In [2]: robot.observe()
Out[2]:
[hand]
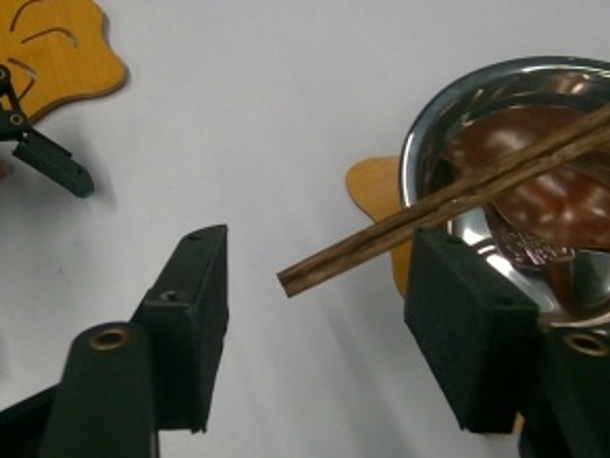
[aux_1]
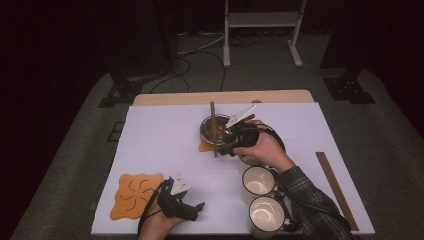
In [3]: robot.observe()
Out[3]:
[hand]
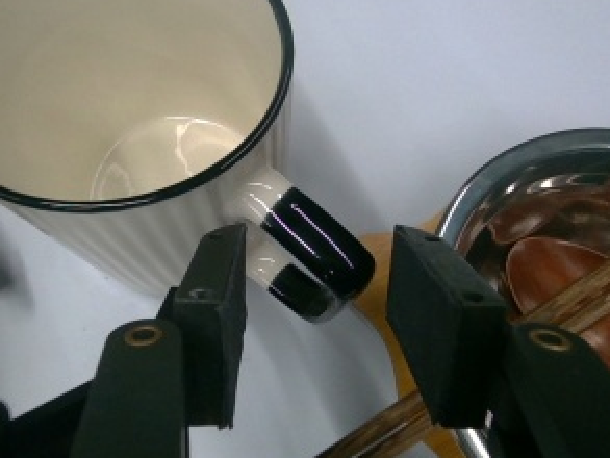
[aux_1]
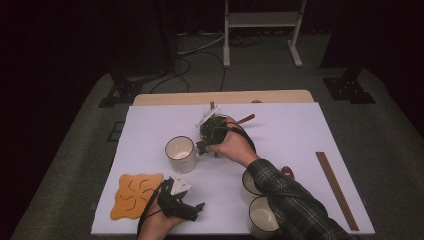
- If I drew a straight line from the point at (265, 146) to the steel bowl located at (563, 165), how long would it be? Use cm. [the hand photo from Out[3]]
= 11.5
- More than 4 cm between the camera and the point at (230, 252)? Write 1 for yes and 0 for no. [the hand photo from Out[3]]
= 1
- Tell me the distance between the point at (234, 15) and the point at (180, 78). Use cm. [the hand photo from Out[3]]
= 4.7
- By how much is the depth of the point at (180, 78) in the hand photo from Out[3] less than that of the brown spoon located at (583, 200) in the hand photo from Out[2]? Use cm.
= 3.6
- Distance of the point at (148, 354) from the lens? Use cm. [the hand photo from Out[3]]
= 6.2
